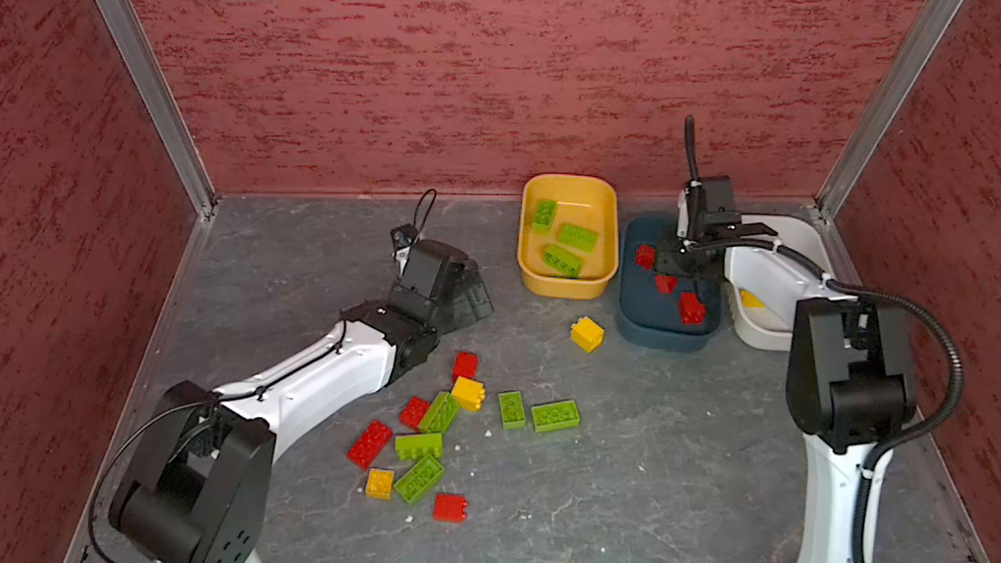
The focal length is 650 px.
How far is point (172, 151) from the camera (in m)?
1.156
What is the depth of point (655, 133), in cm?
115.4
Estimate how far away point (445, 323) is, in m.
0.775
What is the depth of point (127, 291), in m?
1.032
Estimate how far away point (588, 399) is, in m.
0.975
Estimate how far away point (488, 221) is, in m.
1.213
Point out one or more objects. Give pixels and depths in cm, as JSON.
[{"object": "small orange lego brick", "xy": [379, 484], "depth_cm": 88.3}, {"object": "small green lego brick", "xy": [512, 408], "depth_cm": 94.7}]
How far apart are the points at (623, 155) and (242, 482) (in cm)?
92.1
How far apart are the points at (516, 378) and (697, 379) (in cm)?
28.0
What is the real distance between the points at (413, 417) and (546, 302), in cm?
29.8
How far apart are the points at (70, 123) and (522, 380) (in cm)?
72.5
